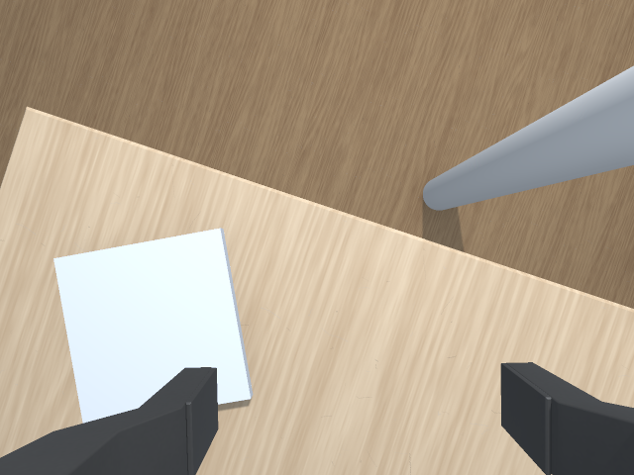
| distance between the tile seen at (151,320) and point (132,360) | 2.7 centimetres |
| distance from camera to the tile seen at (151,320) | 23.7 centimetres |
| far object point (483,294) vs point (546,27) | Point (546,27) |
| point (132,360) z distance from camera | 23.8 centimetres |
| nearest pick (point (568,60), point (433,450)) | Point (433,450) |
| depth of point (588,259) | 109.4 centimetres |
